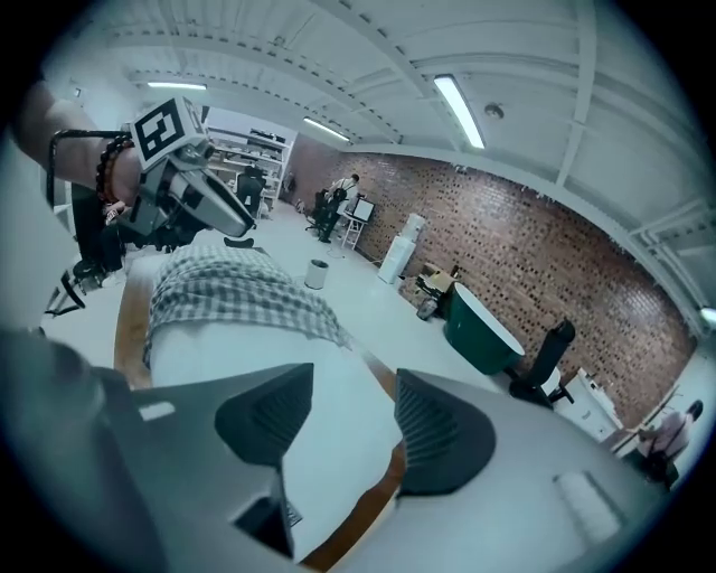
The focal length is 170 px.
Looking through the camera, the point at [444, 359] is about 177 centimetres away.
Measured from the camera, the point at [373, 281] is 294 centimetres away.
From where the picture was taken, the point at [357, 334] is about 166 centimetres away.
